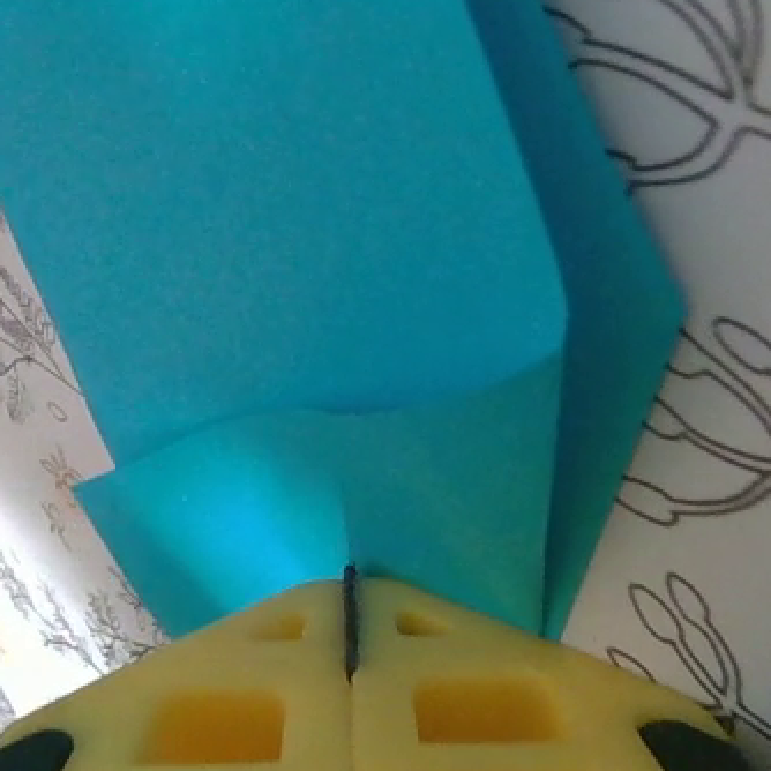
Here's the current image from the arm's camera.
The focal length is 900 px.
Input: Self-check: in my camera frame, up or down to aim at the paper at x=201, y=72?
Output: up
Input: I'm aiming for the paper at x=201, y=72: left or right from here?
Output: left
